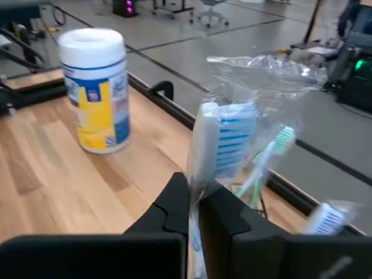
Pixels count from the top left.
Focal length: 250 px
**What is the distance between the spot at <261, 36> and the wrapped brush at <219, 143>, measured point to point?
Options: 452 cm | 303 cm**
452 cm

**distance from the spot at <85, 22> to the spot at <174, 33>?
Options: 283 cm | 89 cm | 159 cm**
159 cm

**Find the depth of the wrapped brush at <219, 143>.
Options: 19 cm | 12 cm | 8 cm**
8 cm

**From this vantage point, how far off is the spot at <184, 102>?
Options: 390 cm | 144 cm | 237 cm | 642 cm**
237 cm

